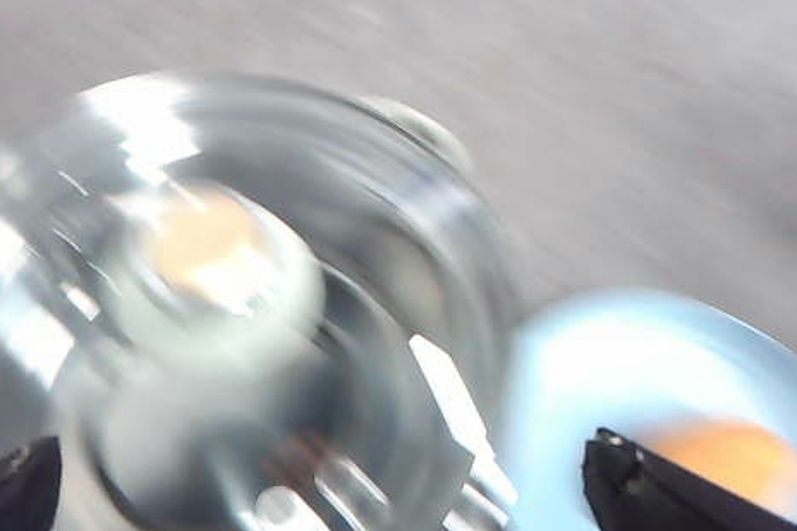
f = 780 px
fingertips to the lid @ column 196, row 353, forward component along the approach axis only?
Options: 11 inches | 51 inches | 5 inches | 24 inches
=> 5 inches
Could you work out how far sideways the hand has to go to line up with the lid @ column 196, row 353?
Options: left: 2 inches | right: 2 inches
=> left: 2 inches
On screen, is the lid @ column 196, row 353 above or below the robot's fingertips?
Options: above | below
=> above
